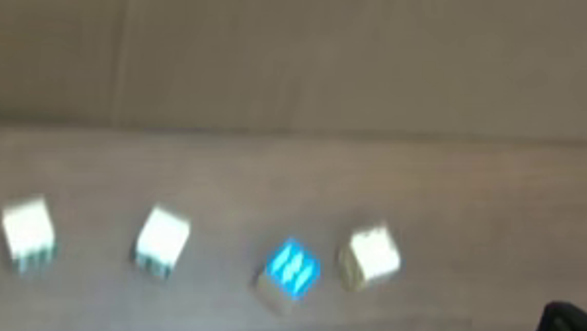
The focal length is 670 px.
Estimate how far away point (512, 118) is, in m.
0.57
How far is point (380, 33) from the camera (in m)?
0.46
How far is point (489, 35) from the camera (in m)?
0.47
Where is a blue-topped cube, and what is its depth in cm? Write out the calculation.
Position in the image: (288, 276)
Edges: (265, 298), (310, 253)
Size in pixels = sqrt((310 - 265)^2 + (298 - 253)^2) = 64 px
True size: about 4.5 cm
Depth = focal length * true size / size in pixels = 670 * 4.5 / 64 = 47.1 cm
